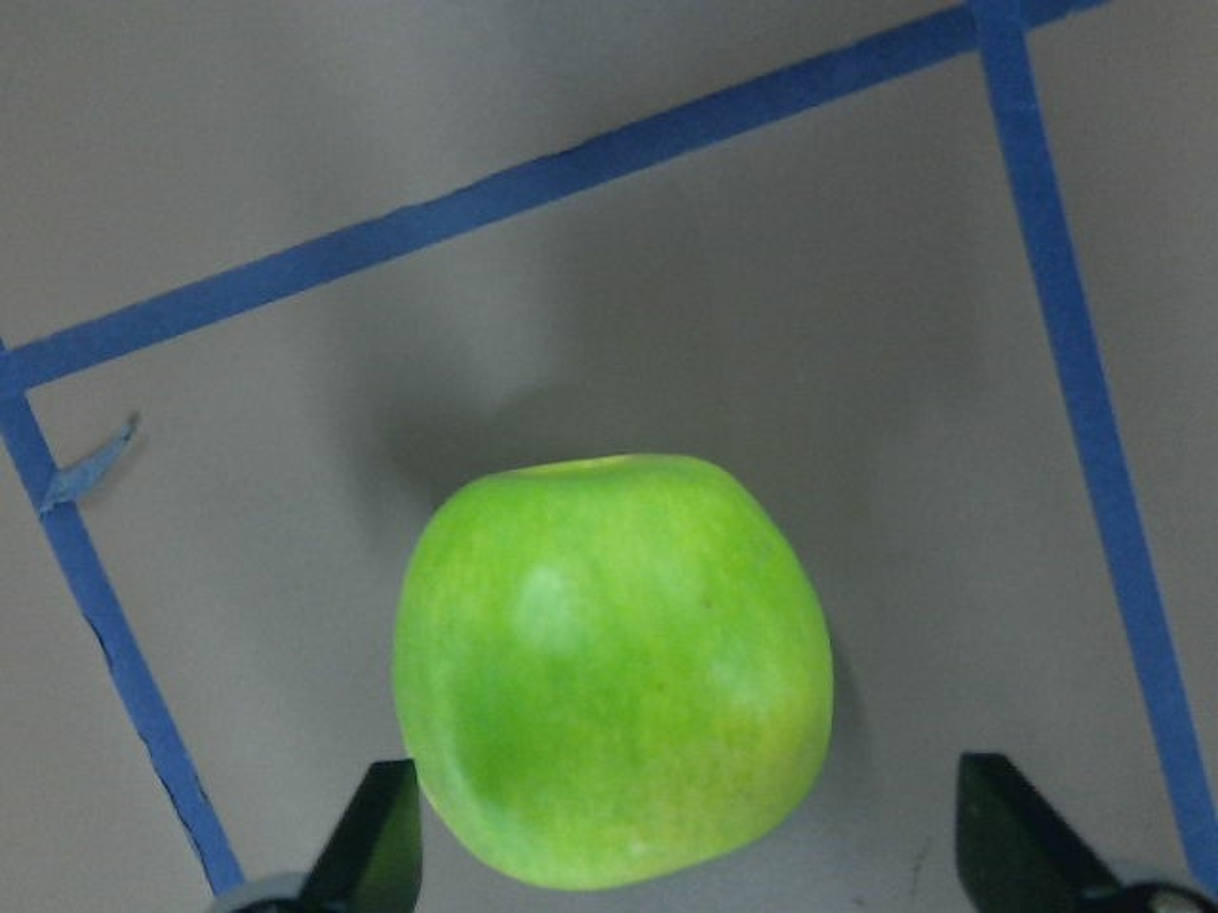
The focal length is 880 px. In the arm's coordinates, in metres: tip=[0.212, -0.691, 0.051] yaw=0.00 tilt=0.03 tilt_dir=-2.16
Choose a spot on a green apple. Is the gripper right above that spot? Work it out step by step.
Green apple: at (615, 664)
Where the gripper would land: (682, 776)
Offset right in the picture ≈ -0.011 m
Offset up in the picture ≈ 0.030 m
Picture right, in the arm's axes = (cos(yaw), sin(yaw)) = (cos(0.00), sin(0.00)) = (1.000, 0.000)
Picture up, in the arm's axes = (-sin(yaw), cos(yaw)) = (0.000, 1.000)
Move = offset right × picture right + offset up × picture up = -0.011 × (1.000, 0.000) + 0.030 × (0.000, 1.000) = (-0.011, 0.030) m
Target = tip + move = (0.212, -0.691) + (-0.011, 0.030) = (0.201, -0.661) m
Length of the move = √((-0.011)² + 0.030²) = 0.032 m
Lined up (within 0.02 m)? 0.032 ≥ 0.02, so no
